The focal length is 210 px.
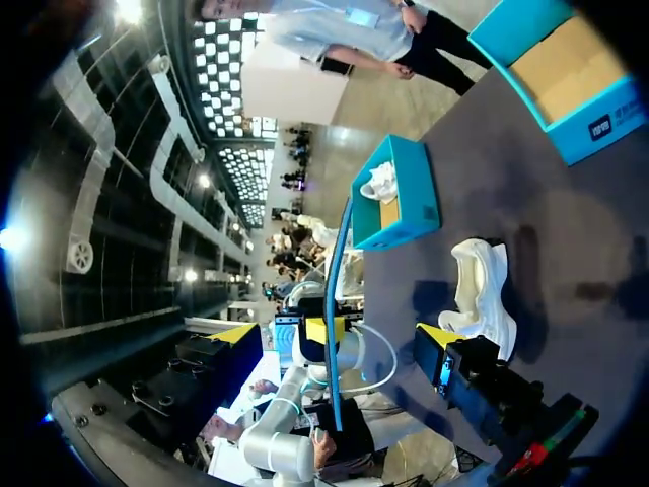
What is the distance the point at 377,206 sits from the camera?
940 mm

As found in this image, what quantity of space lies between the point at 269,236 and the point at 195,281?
3181 mm

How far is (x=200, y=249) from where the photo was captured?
20.876 ft

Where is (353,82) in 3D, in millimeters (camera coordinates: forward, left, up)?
(3843, -338, 3874)

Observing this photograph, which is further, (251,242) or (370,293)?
(251,242)

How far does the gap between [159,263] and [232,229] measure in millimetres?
3407

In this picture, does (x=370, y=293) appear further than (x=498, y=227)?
Yes

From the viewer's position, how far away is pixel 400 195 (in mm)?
540

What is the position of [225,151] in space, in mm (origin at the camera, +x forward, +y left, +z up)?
(6610, 4257, 3680)

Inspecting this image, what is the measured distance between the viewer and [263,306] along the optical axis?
6.89m

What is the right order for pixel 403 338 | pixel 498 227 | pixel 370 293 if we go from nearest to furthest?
pixel 498 227 → pixel 403 338 → pixel 370 293

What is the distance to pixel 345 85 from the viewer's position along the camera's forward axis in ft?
14.33

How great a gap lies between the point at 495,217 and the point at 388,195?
0.45 metres

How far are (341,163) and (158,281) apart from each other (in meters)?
5.76

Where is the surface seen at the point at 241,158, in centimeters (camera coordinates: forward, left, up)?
(693.9, 365.4, 341.9)

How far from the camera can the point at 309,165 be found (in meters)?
7.42

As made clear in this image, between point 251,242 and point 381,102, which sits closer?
point 381,102

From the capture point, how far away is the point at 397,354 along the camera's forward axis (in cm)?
73.0

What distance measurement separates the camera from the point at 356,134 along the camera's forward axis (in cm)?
358.1

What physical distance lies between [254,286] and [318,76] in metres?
7.07

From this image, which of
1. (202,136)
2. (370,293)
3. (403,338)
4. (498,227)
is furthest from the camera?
(202,136)

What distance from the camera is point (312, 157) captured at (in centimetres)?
731.9

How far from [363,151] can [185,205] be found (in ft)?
18.74
